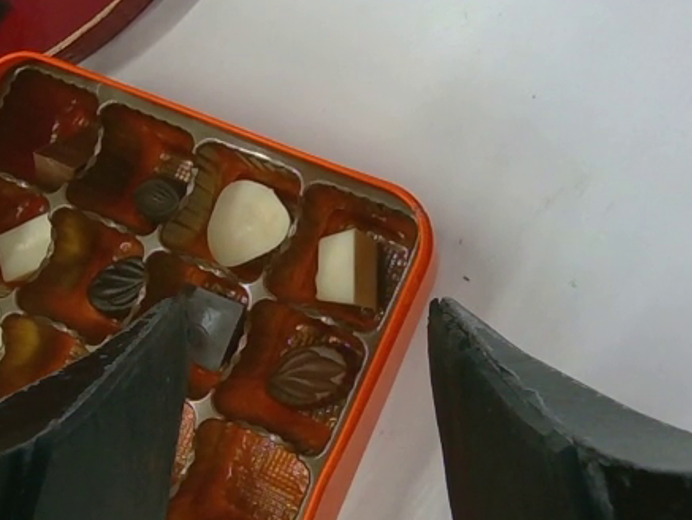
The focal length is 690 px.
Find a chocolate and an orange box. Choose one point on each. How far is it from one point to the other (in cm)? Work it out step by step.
Chocolate: at (309, 381), depth: about 25.1 cm
Orange box: at (43, 111), depth: about 27.4 cm
Gap in the image plane: about 14.8 cm
Depth gap = 27.4 - 25.1 = 2.3 cm
Distance = sqrt(gap in the image plane^2 + depth gap^2) = sqrt(14.8^2 + 2.3^2) = 15.0 cm
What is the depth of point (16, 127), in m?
0.269
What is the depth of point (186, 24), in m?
0.311
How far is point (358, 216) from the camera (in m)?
0.250
